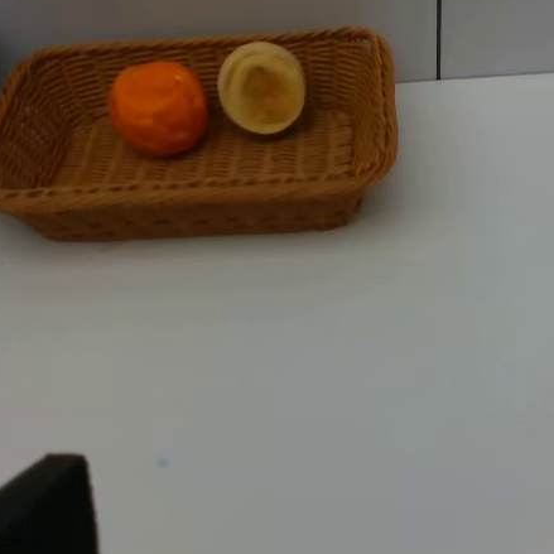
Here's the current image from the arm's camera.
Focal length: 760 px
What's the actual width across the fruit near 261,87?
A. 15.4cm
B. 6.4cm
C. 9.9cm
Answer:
B.
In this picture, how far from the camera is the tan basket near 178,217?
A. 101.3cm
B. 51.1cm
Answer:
B.
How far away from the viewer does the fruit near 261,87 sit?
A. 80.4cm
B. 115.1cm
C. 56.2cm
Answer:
C.
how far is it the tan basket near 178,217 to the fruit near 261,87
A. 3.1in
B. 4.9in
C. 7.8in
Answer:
B.
